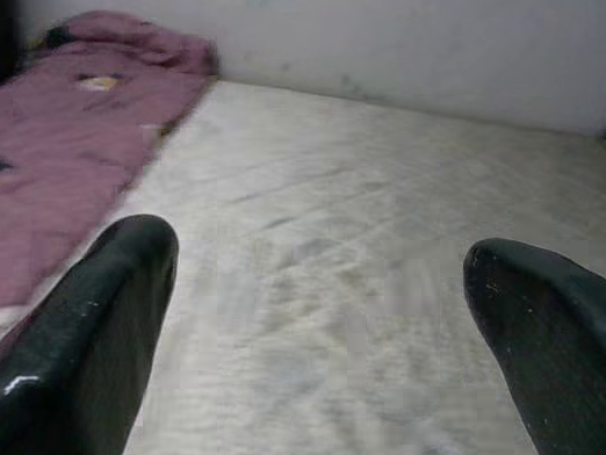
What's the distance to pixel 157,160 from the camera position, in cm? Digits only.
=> 91.6
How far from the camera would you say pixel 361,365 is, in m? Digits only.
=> 0.573
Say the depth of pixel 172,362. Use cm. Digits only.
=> 53.3
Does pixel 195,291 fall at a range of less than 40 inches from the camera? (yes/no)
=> yes
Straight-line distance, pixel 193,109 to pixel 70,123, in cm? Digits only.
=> 30.7
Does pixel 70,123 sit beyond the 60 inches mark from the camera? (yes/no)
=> no
